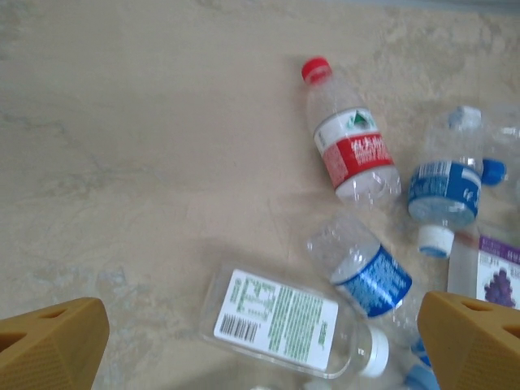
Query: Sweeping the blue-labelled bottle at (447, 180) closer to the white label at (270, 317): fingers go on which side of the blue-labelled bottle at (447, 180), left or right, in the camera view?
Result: right
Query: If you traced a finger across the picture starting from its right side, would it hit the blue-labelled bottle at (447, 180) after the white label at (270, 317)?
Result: no
